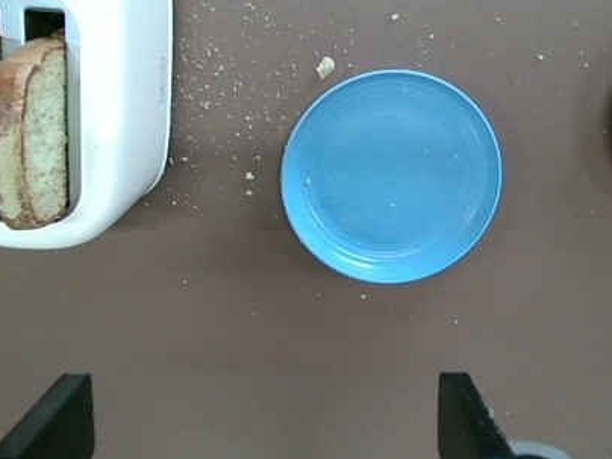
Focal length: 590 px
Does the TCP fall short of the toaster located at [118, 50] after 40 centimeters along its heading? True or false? false
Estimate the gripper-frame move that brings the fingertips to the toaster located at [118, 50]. The hand-frame displacement from the fingertips to the toaster located at [118, 50] is 11.0 centimeters to the left, 11.6 centimeters up and 22.3 centimeters forward.
